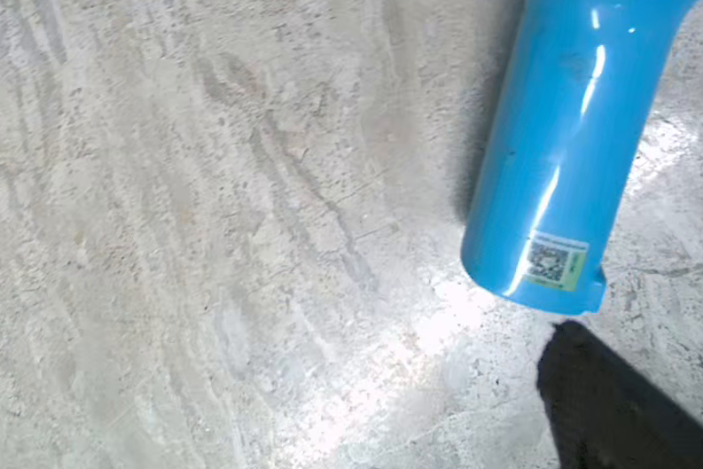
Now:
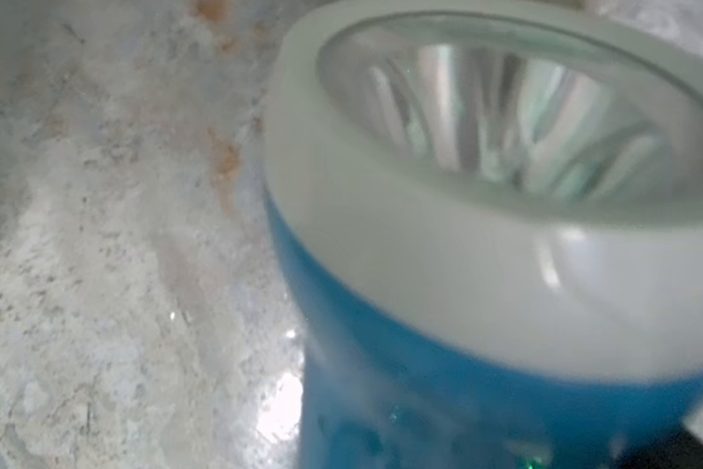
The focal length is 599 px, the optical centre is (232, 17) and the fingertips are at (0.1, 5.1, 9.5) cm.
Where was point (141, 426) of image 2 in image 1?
[351, 110]
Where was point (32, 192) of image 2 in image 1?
out of view
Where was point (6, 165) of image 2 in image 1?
out of view
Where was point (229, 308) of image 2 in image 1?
[418, 35]
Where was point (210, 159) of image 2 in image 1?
out of view
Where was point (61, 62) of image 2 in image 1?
out of view
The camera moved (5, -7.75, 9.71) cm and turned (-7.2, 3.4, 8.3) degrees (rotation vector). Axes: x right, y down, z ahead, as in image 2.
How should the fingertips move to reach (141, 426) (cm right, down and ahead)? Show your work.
In image 1: (351, 110)
Lens distortion: small
With the camera's turn undone = (351, 110) rotated by (7.2, -3.4, -8.3) degrees = (320, 18)
Disparity in y = 18 - 426 = -408 px
Pixels from centre = 18 - 17 = 1 px
Depth = (focal length · move down - pixels from centre · move ahead) / disparity = (599 · (-7.75) - 1 · 9.71) / (-408) = (-4642.25 - 9.71) / (-408) = -4651.96 / (-408) = 11.4 cm
Right of the camera ≈ -1.7 cm
Down from the camera ≈ 7.3 cm
Offset = (right, down, depth) - fingertips = (-1.7, 7.3, 11.4) - (0.1, 5.1, 9.5) = (-1.8, 2.2, 1.9) cm
Would closing now pinch that exact spot? no
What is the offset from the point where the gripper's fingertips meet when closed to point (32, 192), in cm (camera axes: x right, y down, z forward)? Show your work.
In image 1: out of view, so can't triangulate
Estimated depth ≈ 11.0 cm
Right of the camera ≈ -3.7 cm
Down from the camera ≈ 3.0 cm
Offset = (right, down, depth) - fingertips = (-3.7, 3.0, 11.0) - (0.1, 5.1, 9.5) = (-3.8, -2.1, 1.5) cm
Would closing now pinch that exact spot? no
